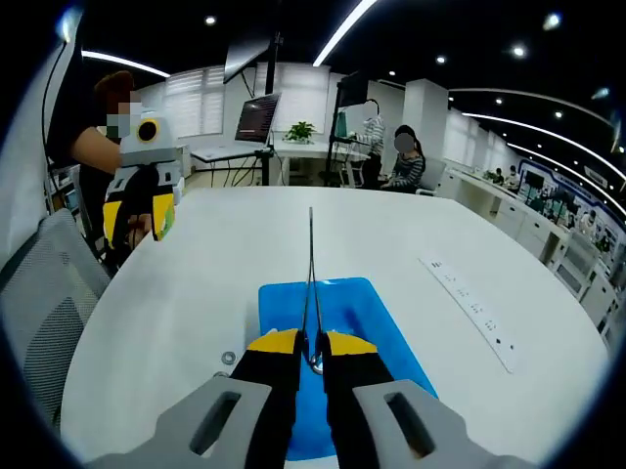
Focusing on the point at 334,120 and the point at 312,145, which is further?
the point at 312,145

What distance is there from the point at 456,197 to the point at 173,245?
3.029m

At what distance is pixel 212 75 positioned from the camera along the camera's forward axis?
9.663 feet

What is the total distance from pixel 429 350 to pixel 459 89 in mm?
4691

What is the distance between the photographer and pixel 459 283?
0.301m

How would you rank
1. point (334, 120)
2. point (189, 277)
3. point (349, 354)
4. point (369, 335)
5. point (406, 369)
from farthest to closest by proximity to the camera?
1. point (334, 120)
2. point (189, 277)
3. point (369, 335)
4. point (406, 369)
5. point (349, 354)

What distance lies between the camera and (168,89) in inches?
108.90

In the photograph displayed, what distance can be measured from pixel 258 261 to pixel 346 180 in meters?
2.123

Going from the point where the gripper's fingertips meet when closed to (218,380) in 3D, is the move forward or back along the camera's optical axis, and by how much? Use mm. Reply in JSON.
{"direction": "back", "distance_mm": 74}

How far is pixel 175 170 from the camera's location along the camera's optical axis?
18.7 cm

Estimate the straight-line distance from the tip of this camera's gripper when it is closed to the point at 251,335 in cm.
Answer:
11.5

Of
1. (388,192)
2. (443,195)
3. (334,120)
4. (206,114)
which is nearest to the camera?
(388,192)

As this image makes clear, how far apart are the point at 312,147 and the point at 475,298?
2428mm

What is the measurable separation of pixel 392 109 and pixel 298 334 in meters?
4.915

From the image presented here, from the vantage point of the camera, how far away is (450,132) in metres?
3.624

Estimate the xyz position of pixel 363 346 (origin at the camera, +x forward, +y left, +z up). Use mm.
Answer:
(87, -23, -52)

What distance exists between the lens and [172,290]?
0.772 ft

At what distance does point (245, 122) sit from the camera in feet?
2.752

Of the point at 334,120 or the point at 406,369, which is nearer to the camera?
the point at 406,369

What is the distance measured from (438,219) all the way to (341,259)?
1.434 feet

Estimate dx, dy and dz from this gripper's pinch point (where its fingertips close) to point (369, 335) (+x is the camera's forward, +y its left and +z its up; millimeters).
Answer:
(75, -54, -44)

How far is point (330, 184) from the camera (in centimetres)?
234.1

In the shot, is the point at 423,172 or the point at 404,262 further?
the point at 423,172

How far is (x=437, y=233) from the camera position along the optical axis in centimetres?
48.7

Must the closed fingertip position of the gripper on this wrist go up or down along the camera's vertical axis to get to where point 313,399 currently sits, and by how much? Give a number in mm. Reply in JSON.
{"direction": "down", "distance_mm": 82}

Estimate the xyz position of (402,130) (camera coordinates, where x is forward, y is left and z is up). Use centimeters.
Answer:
(166.1, -83.7, 103.2)

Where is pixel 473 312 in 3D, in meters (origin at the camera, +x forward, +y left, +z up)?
(0.239, -0.251, -0.118)
